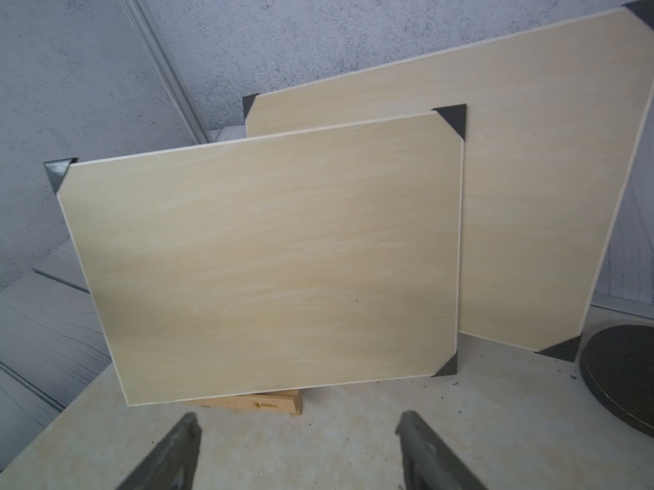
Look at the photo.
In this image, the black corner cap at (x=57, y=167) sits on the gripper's left.
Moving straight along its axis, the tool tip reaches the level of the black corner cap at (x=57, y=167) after twenty-three centimetres.
